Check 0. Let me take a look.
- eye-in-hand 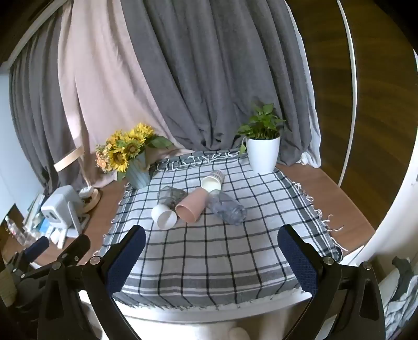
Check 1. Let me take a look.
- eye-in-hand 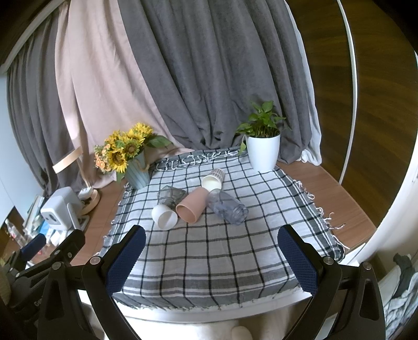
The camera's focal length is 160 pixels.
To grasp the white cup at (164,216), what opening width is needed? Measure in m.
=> 0.084 m
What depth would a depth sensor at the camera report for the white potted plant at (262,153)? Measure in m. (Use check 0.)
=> 0.587 m
